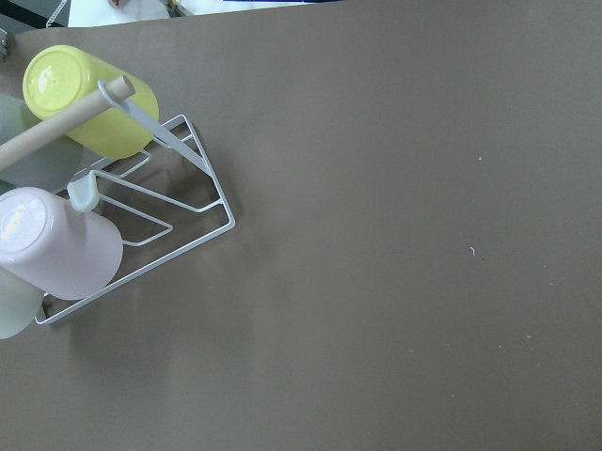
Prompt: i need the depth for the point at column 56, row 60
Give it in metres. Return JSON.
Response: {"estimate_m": 0.308}

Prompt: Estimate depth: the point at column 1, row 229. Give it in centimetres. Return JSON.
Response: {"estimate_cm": 29.3}

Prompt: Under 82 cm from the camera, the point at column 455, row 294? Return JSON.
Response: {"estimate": true}

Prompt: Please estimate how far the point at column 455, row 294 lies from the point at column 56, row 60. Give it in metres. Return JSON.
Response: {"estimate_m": 0.367}

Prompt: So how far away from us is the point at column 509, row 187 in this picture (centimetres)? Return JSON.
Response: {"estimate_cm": 39.8}

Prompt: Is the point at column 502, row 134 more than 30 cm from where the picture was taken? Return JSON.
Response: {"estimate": true}

